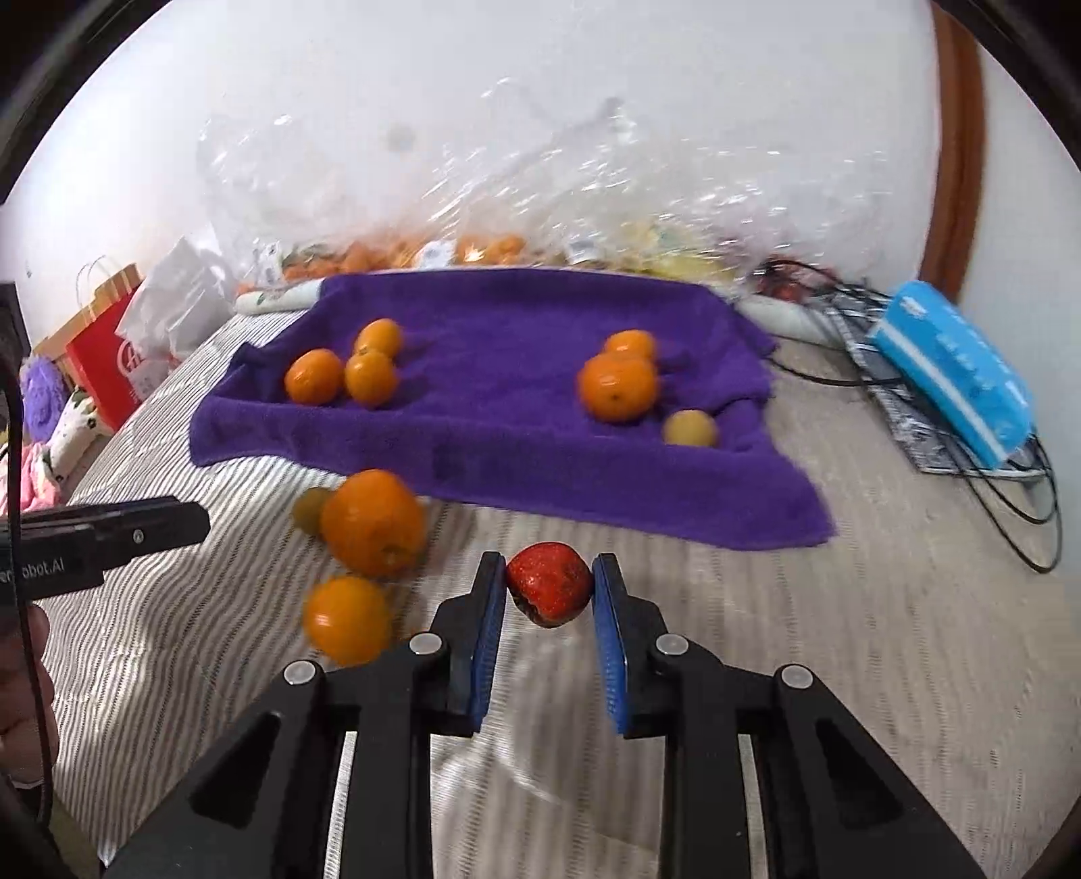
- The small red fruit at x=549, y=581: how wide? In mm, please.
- It's about 22 mm across.
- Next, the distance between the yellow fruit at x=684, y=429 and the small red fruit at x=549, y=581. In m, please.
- My estimate is 0.12 m.
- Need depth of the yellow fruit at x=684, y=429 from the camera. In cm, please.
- Depth: 19 cm.
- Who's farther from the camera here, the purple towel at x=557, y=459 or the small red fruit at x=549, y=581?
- I think the purple towel.
